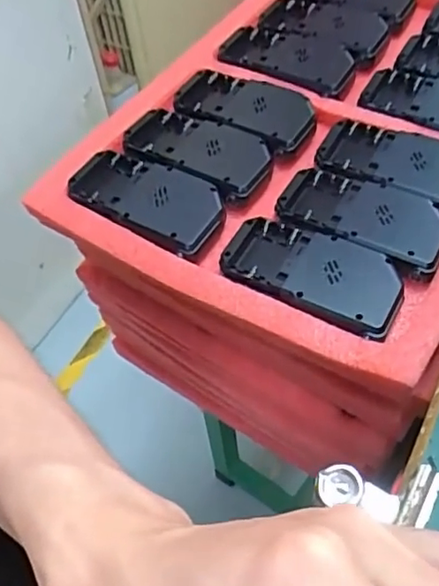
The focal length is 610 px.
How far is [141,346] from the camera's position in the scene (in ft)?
1.897

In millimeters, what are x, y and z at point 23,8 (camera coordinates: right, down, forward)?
(-285, -416, 950)

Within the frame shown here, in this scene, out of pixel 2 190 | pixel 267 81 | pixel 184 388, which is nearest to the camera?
pixel 267 81

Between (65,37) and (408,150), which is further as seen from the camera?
(65,37)

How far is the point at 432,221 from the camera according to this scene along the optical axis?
39.4 centimetres

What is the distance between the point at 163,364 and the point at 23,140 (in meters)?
0.702

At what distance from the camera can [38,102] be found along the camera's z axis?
1081mm

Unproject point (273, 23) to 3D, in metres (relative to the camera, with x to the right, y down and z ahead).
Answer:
(0.050, -0.242, 0.561)

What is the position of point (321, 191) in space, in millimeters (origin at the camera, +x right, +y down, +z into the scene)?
(74, -73, 439)

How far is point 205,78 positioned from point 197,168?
0.397 feet

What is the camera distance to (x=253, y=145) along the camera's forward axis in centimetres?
45.8

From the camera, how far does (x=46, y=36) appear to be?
0.994 meters

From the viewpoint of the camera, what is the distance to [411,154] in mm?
433

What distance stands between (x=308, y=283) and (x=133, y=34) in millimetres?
1047

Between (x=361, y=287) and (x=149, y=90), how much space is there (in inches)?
10.19

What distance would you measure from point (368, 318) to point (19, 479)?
8.34 inches

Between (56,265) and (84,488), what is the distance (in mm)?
976

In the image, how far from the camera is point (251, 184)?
43.2 cm

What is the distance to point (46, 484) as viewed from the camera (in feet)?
0.711

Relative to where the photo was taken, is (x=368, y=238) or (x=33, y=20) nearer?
(x=368, y=238)

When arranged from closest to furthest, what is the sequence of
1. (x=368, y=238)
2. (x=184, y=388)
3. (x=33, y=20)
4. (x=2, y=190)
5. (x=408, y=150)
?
1. (x=368, y=238)
2. (x=408, y=150)
3. (x=184, y=388)
4. (x=33, y=20)
5. (x=2, y=190)

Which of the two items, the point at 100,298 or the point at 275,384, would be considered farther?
the point at 100,298

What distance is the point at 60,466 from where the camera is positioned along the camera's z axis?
22.3 cm
